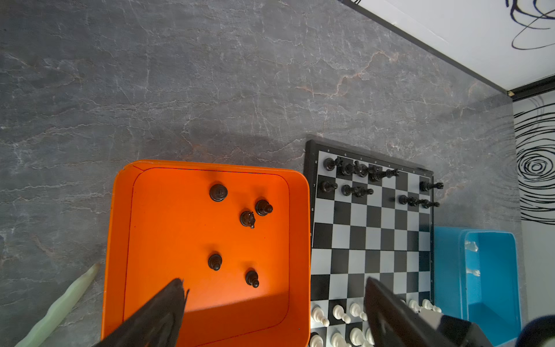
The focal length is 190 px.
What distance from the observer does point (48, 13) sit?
0.639 feet

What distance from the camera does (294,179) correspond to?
0.24 metres

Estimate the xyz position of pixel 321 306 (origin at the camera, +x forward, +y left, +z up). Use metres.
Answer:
(0.263, -0.062, -0.164)

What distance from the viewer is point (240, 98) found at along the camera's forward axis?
0.858 feet

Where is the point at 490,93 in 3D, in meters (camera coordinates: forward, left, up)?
(0.528, -0.584, 0.212)

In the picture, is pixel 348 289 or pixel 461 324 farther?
pixel 348 289

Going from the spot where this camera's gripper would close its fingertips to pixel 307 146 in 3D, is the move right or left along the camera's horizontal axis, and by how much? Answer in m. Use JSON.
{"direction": "right", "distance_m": 0.048}

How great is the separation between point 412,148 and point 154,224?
453 millimetres

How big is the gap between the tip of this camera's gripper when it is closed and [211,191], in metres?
0.15

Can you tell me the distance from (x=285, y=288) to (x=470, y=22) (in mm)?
619

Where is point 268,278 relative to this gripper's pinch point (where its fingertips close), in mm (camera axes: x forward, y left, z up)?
(157, 8, -72)

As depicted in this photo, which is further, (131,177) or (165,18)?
(165,18)

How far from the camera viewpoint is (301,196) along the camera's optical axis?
0.778ft

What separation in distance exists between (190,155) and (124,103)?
0.275ft

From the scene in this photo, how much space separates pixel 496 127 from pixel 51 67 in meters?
0.89

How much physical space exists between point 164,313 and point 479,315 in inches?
24.43

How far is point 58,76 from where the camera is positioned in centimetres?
19.3

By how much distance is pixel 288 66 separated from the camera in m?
0.29

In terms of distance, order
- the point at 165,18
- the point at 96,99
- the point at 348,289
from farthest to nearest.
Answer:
the point at 348,289 > the point at 165,18 > the point at 96,99

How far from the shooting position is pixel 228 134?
0.25 metres

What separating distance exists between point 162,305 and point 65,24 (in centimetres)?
28.5

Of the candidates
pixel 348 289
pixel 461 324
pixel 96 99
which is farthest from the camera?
pixel 348 289

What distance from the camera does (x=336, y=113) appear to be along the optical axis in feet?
1.05

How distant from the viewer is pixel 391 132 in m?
0.37

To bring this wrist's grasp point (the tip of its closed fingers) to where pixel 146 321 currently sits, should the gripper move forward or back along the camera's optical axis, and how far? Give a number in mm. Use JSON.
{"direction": "back", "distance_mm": 27}

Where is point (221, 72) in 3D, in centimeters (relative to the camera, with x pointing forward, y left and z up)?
(25.5, 7.1, 12.8)

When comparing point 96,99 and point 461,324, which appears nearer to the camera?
point 461,324
